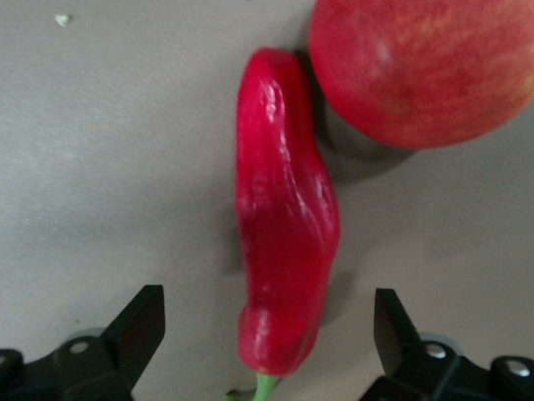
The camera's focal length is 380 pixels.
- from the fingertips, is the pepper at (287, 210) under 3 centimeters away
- No
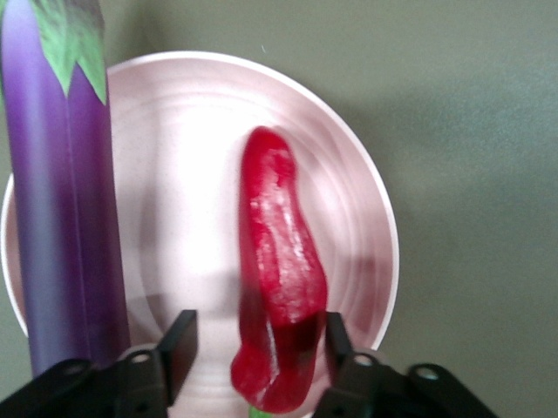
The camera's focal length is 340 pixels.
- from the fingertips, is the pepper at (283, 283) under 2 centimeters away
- No
